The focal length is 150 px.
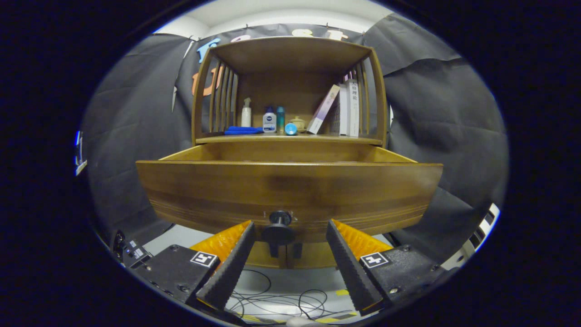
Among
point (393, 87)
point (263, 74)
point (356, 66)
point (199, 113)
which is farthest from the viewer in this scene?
point (393, 87)

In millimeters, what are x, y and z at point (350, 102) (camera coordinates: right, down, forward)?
(212, -276, 481)

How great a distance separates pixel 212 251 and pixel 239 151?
0.339 metres

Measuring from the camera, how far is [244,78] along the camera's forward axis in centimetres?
59.9

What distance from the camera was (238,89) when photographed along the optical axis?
2.016 ft

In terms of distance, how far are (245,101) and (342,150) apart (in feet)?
1.747

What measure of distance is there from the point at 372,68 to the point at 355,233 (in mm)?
533

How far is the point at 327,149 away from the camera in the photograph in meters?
0.380

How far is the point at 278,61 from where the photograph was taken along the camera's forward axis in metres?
0.452

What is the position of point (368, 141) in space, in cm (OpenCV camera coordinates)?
(20.3, -7.6, 35.8)

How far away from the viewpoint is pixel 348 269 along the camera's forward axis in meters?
0.065

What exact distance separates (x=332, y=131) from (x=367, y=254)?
1.986ft

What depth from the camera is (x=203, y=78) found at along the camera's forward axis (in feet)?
0.983

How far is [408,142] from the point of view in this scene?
0.715 metres

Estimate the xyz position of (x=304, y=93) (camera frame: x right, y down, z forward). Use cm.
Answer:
(5.0, -40.8, 63.5)

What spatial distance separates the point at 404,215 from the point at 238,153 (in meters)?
0.411

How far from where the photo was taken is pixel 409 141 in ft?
2.304

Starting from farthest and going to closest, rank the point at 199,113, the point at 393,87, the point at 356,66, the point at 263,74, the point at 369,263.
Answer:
the point at 393,87 → the point at 263,74 → the point at 356,66 → the point at 199,113 → the point at 369,263

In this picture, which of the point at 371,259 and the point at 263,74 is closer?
the point at 371,259

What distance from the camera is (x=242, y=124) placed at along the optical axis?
631 millimetres

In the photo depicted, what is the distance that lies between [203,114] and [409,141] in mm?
1456
